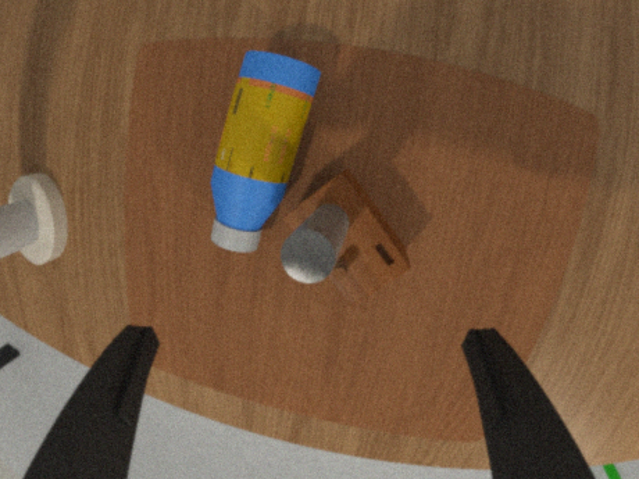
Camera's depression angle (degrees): 72°
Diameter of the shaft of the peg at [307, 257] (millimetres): 20 mm
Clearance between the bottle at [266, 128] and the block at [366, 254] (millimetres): 7 mm
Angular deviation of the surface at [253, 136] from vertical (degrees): 81°
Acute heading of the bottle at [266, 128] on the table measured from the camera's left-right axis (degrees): 73°
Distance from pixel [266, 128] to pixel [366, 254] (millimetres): 83 mm
